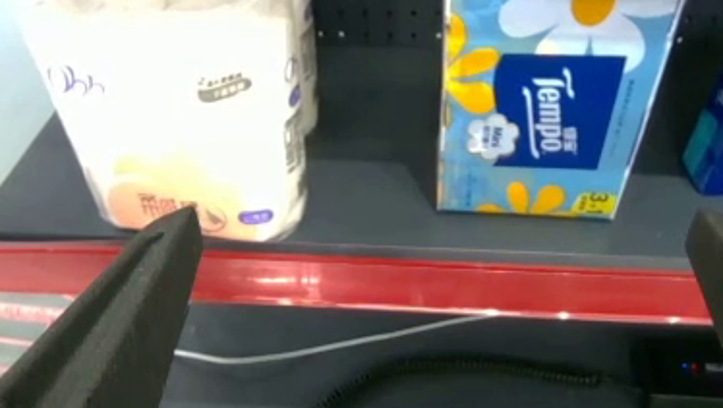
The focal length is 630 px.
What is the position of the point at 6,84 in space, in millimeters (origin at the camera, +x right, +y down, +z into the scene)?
(-805, -270, 1515)

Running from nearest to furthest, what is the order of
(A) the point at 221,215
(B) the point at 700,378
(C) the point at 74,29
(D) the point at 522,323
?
(C) the point at 74,29 → (A) the point at 221,215 → (B) the point at 700,378 → (D) the point at 522,323

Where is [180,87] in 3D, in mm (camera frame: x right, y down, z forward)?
(-108, -69, 397)

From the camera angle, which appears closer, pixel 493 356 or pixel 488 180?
pixel 488 180

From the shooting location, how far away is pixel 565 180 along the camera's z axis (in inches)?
17.47

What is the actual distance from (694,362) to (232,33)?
2.304 feet

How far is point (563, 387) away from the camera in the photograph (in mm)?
799

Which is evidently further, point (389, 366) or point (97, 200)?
point (389, 366)

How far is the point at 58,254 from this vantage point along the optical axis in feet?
1.567

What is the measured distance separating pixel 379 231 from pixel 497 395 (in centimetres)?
43.1

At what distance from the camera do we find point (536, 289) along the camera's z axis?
442mm

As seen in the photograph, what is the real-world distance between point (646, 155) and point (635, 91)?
0.488 feet

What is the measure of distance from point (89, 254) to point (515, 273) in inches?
12.18

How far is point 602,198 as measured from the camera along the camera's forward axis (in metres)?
0.450

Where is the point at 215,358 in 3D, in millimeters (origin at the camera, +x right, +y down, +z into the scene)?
(-196, 213, 863)

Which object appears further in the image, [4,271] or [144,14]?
[4,271]

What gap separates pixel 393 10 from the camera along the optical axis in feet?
2.070

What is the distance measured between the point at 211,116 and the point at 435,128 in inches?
8.65

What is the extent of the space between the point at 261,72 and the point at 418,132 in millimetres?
195

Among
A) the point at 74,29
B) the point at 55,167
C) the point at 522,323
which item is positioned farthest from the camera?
the point at 522,323

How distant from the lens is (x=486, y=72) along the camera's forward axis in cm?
39.7

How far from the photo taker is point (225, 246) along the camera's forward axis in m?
0.468

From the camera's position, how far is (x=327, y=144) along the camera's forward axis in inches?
21.61
